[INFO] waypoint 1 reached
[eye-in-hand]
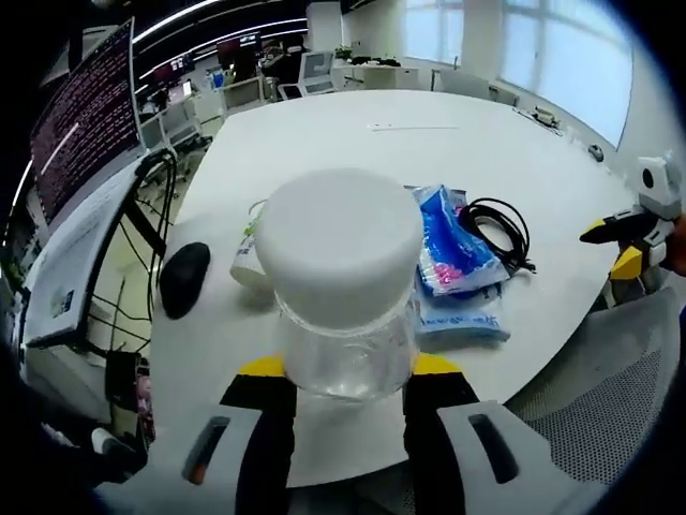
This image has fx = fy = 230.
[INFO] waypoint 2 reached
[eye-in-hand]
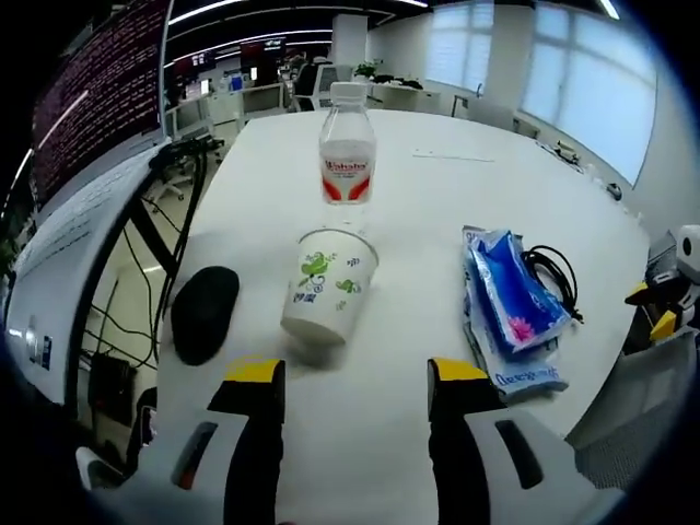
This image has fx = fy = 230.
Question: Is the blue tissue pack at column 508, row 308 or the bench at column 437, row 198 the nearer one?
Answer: The blue tissue pack.

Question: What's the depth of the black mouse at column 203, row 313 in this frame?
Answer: Around 17.0 cm.

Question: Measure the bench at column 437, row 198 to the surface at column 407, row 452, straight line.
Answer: Around 35.2 cm.

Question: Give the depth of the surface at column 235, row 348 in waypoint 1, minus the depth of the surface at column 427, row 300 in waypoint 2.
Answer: -3.4 cm.

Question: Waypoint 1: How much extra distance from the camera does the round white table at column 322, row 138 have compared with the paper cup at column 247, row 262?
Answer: Around 28.6 cm.

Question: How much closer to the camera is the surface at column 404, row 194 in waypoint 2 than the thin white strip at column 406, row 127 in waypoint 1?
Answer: 15.9 cm.

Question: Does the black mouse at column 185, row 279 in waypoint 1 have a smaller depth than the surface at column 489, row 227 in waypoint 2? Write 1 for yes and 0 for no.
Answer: 1

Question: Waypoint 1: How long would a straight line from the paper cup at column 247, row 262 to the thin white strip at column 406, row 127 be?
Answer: Around 53.6 cm.

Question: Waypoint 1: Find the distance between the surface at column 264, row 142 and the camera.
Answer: Around 49.3 cm.

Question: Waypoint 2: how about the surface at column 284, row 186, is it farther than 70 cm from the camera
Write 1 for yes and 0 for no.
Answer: 0

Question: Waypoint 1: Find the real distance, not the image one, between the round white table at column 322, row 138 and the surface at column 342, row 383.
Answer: Around 51.2 cm.

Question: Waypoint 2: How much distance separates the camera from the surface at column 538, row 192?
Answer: Around 45.1 cm.

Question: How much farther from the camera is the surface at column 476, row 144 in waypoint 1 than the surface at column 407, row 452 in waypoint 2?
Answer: 34.8 cm.

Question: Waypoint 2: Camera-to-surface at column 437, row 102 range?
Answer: Around 269.8 cm.

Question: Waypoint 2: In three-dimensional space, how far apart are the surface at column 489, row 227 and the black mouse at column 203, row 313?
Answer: Around 38.4 cm.

